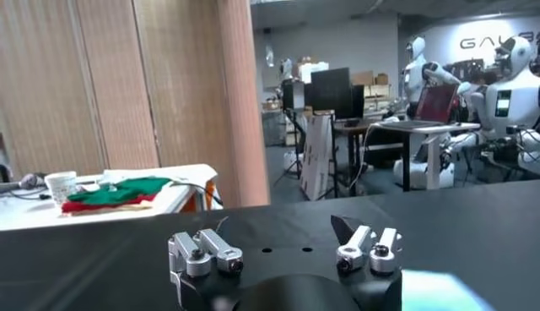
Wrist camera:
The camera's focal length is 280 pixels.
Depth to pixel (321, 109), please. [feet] 8
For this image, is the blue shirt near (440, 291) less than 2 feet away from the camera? yep
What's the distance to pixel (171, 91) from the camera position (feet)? 6
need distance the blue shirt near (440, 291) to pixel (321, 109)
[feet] 7
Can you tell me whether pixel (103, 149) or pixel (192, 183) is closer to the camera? pixel (192, 183)
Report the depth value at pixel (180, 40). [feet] 6
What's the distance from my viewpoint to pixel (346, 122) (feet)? 9
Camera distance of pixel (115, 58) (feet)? 6
